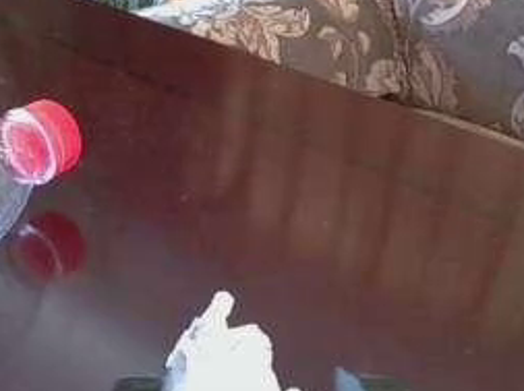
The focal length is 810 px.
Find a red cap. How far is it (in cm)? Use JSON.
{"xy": [42, 133], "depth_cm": 33.5}
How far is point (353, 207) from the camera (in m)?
0.374
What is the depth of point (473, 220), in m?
0.370
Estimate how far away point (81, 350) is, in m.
0.288
